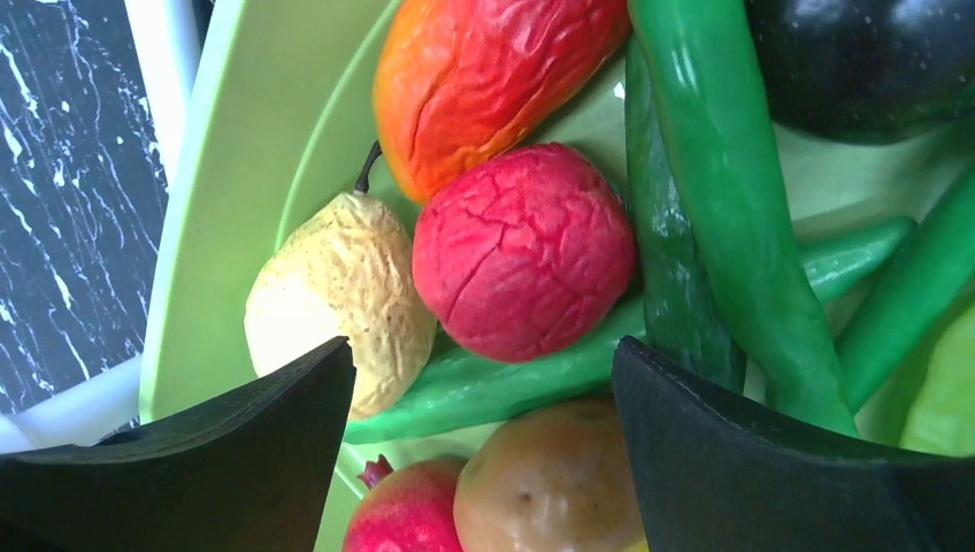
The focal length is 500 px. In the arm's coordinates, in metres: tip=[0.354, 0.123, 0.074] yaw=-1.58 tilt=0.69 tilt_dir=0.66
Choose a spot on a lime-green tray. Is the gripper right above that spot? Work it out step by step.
Lime-green tray: pixel (278, 129)
Going straight down, the gripper lands at: (481, 344)
Offset right in the picture ~ -0.074 m
Offset up in the picture ~ 0.060 m
Picture right, in the arm's axes = (cos(yaw), sin(yaw)) = (cos(-1.58), sin(-1.58)) = (-0.009, -1.000)
Picture up, in the arm's axes = (-sin(yaw), cos(yaw)) = (1.000, -0.009)
Move = offset right * picture right + offset up * picture up = -0.074 * (-0.009, -1.000) + 0.060 * (1.000, -0.009) = (0.061, 0.073) m
Target = tip + move = (0.354, 0.123) + (0.061, 0.073) = (0.415, 0.196) m
Length of the move = sqrt(0.061**2 + 0.073**2) = 0.095 m
Lined up (within 0.02 m)? 0.095 >= 0.02, so no
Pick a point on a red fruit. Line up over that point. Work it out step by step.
Red fruit: pixel (522, 242)
Going straight down, the gripper lands at: (481, 344)
Offset right in the picture ~ 0.014 m
Offset up in the picture ~ 0.034 m
Picture right, in the arm's axes = (cos(yaw), sin(yaw)) = (cos(-1.58), sin(-1.58)) = (-0.009, -1.000)
Picture up, in the arm's axes = (-sin(yaw), cos(yaw)) = (1.000, -0.009)
Move = offset right * picture right + offset up * picture up = 0.014 * (-0.009, -1.000) + 0.034 * (1.000, -0.009) = (0.034, -0.014) m
Target = tip + move = (0.354, 0.123) + (0.034, -0.014) = (0.388, 0.109) m
Length of the move = sqrt(0.034**2 + (-0.014)**2) = 0.037 m
Already lined up (within 0.02 m)? 0.037 >= 0.02, so no
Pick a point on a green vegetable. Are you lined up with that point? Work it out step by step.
Green vegetable: pixel (696, 37)
Going straight down, the gripper lands at: (481, 344)
Offset right in the picture ~ 0.050 m
Offset up in the picture ~ 0.080 m
Picture right, in the arm's axes = (cos(yaw), sin(yaw)) = (cos(-1.58), sin(-1.58)) = (-0.009, -1.000)
Picture up, in the arm's axes = (-sin(yaw), cos(yaw)) = (1.000, -0.009)
Move = offset right * picture right + offset up * picture up = 0.050 * (-0.009, -1.000) + 0.080 * (1.000, -0.009) = (0.080, -0.051) m
Target = tip + move = (0.354, 0.123) + (0.080, -0.051) = (0.434, 0.072) m
Length of the move = sqrt(0.080**2 + (-0.051)**2) = 0.095 m
Lined up (within 0.02 m)? 0.095 >= 0.02, so no
